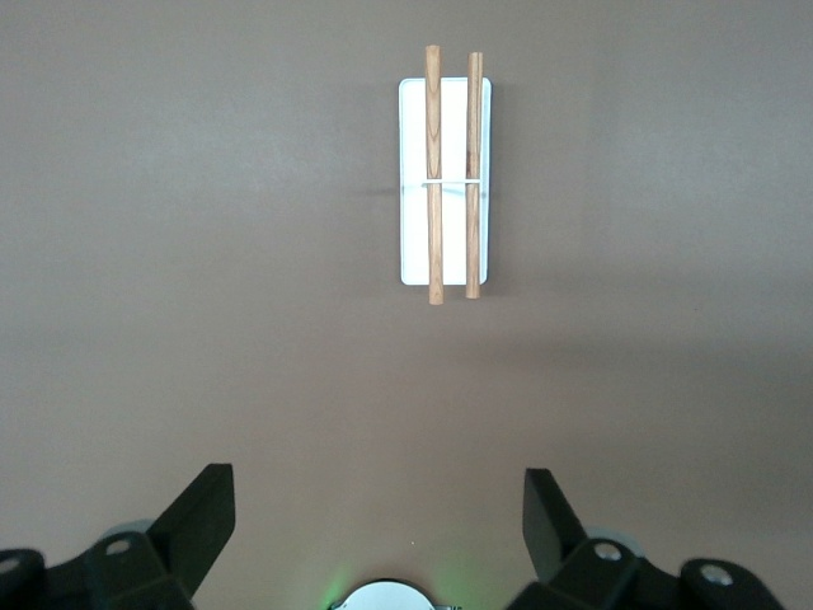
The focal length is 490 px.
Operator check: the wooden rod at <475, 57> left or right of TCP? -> right
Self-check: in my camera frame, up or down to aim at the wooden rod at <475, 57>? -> up
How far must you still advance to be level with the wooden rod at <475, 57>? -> ~0.332 metres
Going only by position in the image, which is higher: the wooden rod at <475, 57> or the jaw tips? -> the wooden rod at <475, 57>
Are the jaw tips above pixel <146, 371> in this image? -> no
